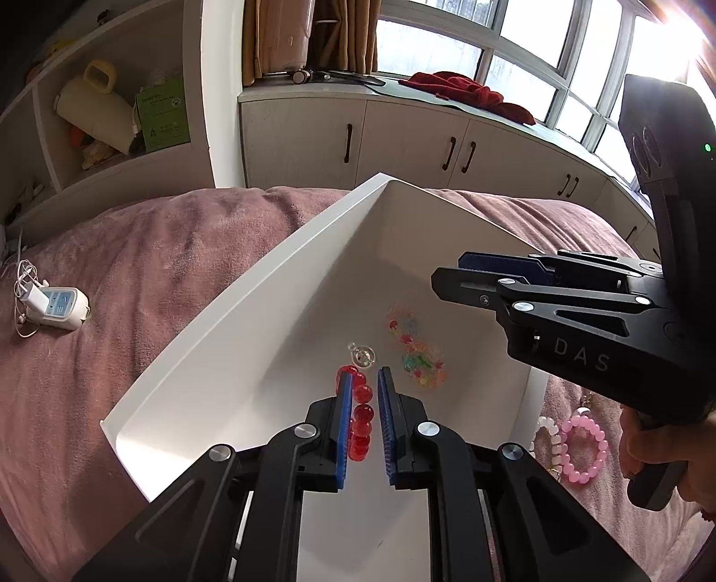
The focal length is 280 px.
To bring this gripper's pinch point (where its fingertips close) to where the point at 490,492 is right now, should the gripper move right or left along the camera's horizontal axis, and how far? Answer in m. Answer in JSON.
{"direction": "right", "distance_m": 0.038}

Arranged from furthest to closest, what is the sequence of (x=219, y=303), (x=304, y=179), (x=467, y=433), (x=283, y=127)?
1. (x=304, y=179)
2. (x=283, y=127)
3. (x=467, y=433)
4. (x=219, y=303)

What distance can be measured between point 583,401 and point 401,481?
28.2 centimetres

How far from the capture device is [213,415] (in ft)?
0.52

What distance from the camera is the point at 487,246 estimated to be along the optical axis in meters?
0.22

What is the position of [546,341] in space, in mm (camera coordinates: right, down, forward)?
(60, 10, 73)

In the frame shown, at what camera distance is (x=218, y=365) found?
0.478ft

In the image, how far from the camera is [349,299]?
0.27 metres

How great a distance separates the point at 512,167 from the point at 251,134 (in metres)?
0.95

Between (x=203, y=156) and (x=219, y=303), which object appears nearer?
(x=219, y=303)

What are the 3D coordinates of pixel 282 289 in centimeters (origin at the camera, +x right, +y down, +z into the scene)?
(-5.0, -1.3, 17.1)

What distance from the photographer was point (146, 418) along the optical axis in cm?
10.2

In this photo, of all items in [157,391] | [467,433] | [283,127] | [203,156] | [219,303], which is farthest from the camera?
[283,127]

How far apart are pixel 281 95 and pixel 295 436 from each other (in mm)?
805

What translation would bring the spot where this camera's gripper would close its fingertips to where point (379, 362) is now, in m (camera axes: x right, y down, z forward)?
(0.016, 0.010, 0.100)

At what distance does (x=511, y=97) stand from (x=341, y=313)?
1.84 meters

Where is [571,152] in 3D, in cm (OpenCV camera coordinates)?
(95.1, -70.8, 81.2)

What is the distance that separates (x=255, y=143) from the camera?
653 millimetres

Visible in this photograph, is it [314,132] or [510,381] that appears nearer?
[510,381]

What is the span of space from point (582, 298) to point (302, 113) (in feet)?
2.62

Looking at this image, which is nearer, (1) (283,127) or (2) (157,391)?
(2) (157,391)

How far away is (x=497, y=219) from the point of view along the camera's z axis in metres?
0.38

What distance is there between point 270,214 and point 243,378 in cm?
22.6

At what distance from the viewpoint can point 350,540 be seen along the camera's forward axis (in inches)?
5.85

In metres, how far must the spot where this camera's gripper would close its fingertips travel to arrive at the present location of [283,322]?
0.09

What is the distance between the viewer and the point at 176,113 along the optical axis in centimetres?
27.8

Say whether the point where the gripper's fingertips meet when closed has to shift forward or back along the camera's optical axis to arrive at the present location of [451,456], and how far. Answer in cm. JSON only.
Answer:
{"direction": "back", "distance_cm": 6.5}
